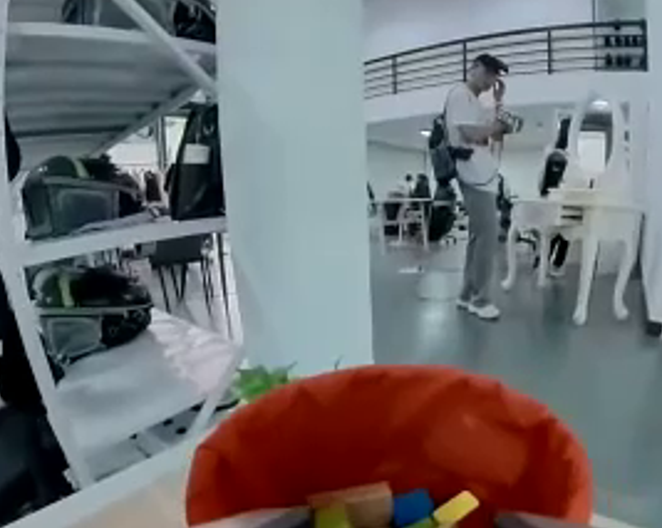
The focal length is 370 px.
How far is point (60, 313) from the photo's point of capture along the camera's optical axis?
1125mm

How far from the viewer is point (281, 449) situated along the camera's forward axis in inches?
8.13

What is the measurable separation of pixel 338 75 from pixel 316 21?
0.405 ft

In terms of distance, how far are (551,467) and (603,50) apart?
6.42 m

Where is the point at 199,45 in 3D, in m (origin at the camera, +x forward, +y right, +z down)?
(0.834, -0.313, -0.509)

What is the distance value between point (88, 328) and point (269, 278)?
78.9 centimetres

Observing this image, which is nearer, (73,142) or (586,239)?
(73,142)

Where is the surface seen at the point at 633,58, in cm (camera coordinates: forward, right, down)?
(402.2, 404.2, -312.3)

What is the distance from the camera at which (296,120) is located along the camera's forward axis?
2.461ft

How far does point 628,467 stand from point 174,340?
160.8 centimetres

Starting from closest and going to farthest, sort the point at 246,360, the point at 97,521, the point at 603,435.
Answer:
the point at 97,521 < the point at 246,360 < the point at 603,435

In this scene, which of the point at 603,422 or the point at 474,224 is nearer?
the point at 603,422

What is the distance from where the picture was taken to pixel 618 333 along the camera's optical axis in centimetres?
179.6

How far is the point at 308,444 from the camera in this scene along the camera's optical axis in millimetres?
217

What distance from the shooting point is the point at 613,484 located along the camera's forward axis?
805 millimetres

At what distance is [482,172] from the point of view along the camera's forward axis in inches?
85.12

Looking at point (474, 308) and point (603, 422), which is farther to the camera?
point (474, 308)

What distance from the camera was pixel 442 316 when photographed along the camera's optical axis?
2442 millimetres

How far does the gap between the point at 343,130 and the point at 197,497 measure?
2.614 ft

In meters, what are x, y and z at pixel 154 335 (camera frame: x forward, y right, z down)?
(1.332, -0.653, 0.246)

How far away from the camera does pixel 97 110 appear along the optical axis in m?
1.25

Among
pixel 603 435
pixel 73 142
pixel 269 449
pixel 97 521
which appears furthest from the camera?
pixel 73 142

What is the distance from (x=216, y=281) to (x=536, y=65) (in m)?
5.38
